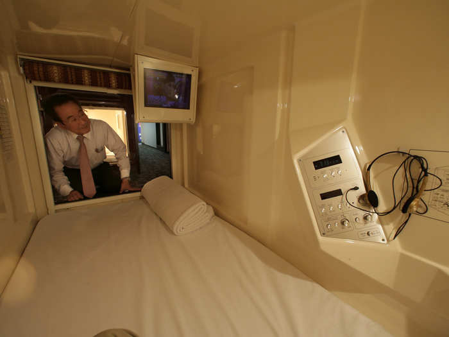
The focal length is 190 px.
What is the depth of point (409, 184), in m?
0.572
